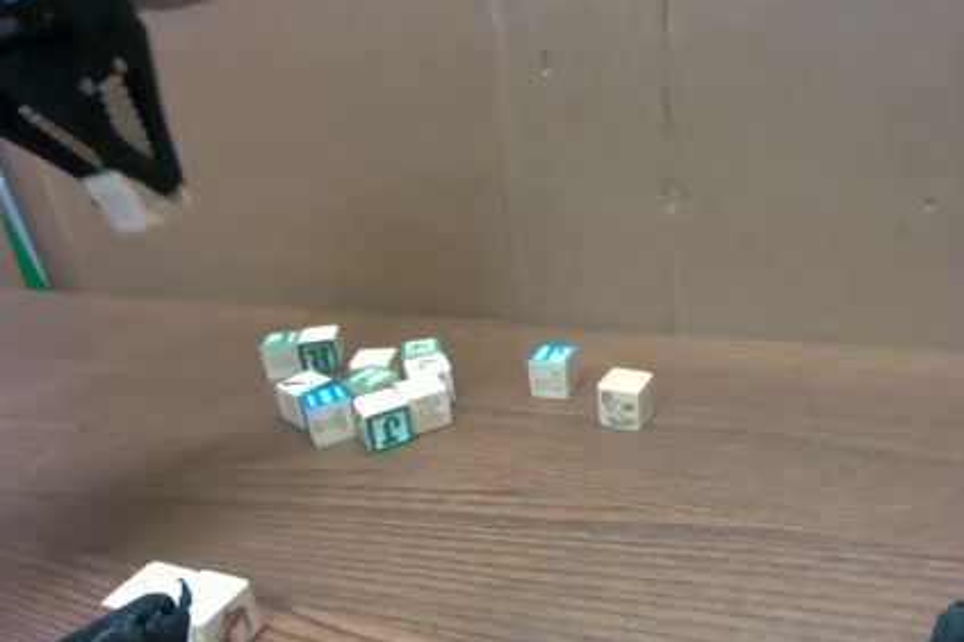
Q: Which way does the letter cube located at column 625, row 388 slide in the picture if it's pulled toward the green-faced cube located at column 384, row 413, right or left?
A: left
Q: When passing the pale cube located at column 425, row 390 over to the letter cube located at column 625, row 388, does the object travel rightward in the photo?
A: yes
